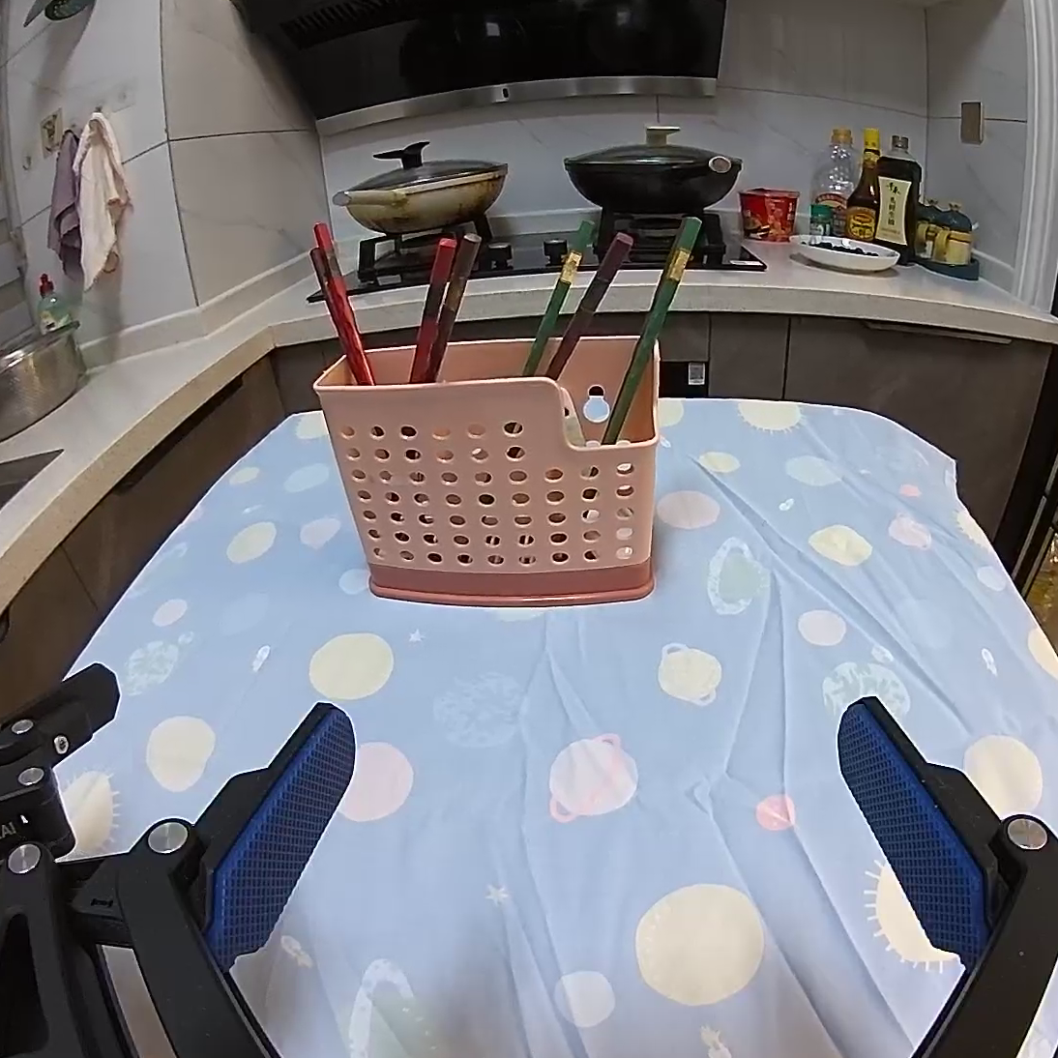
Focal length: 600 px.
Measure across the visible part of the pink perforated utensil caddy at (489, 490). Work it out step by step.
Real size: about 15.8 cm
Endpoints: (485, 342), (493, 605)
Size in the image = sqrt((493 - 485)^2 + (605 - 342)^2) = 263 px
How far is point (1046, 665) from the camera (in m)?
0.295
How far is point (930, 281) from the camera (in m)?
0.864
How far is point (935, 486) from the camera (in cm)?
45.9
